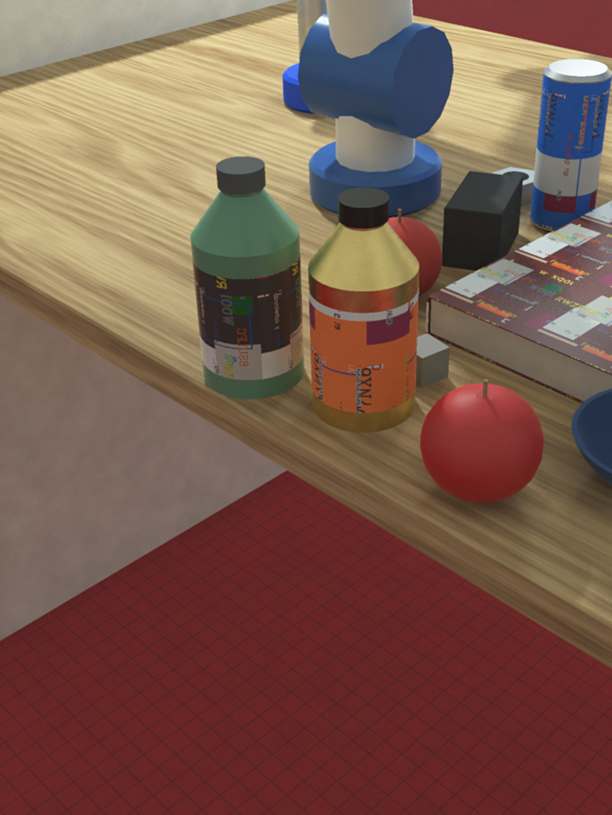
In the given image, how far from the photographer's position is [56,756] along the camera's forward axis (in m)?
1.524

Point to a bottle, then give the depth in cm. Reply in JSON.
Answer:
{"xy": [248, 286], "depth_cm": 67.5}

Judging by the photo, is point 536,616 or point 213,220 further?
point 213,220

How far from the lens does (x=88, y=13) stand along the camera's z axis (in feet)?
4.577

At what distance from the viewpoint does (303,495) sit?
6.551 ft

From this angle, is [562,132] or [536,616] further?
[562,132]

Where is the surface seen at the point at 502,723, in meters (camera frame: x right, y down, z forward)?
(0.279, 0.451, 1.548)

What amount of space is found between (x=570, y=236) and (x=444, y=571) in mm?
1053

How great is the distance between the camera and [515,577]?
57.9cm

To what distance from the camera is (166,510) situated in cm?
186.9

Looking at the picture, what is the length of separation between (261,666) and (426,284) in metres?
0.988

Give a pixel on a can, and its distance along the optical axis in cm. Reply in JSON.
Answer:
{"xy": [569, 142], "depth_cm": 87.0}

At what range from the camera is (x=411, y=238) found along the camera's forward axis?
2.598ft

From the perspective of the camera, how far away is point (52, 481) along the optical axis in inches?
65.39

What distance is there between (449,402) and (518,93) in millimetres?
737

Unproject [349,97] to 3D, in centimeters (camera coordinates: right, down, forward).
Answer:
(3.7, -26.1, 91.6)

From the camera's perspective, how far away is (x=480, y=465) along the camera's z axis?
1.923 feet

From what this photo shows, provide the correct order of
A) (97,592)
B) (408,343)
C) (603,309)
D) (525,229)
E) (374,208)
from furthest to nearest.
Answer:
(97,592) → (525,229) → (603,309) → (408,343) → (374,208)

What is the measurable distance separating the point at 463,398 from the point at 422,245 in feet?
0.730
